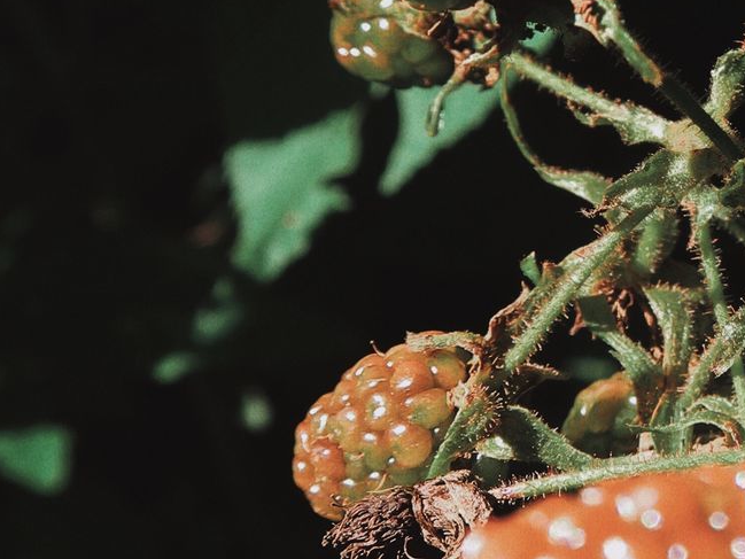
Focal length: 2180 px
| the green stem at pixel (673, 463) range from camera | 0.134 m. |
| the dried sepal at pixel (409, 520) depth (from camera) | 0.143 m. |
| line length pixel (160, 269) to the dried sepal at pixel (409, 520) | 0.133 m. |
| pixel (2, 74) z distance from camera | 0.307 m. |
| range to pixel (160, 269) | 0.272 m. |
